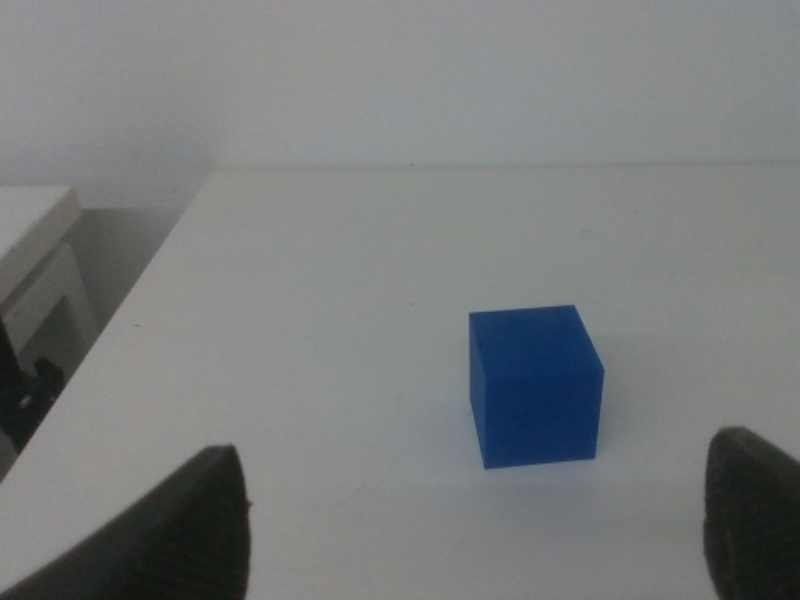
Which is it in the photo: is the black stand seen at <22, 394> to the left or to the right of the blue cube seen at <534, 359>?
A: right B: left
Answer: B: left
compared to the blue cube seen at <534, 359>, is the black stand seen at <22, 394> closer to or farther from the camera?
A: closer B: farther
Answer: B: farther
